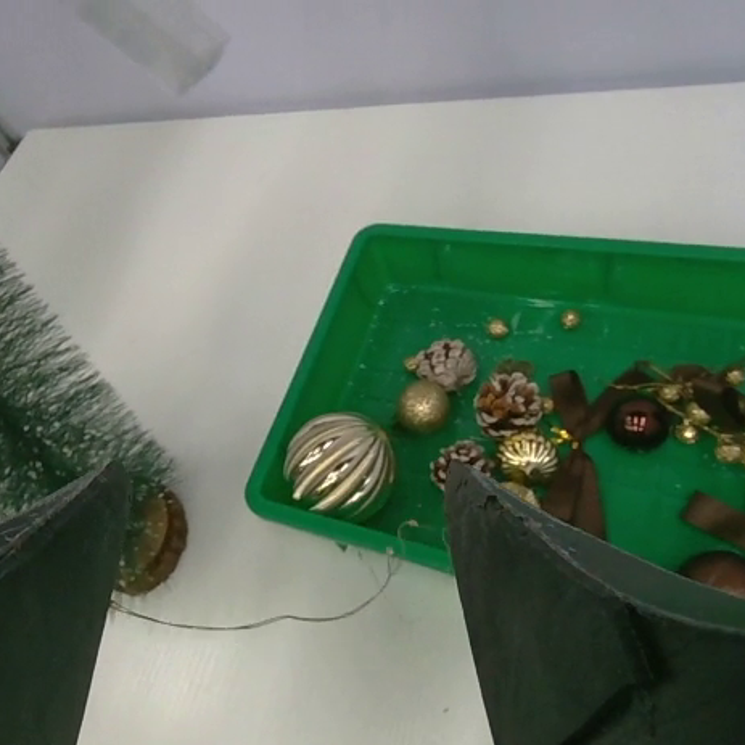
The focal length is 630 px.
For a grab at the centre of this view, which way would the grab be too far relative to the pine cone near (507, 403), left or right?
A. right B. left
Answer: B
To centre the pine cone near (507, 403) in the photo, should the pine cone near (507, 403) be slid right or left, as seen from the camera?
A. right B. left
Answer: B
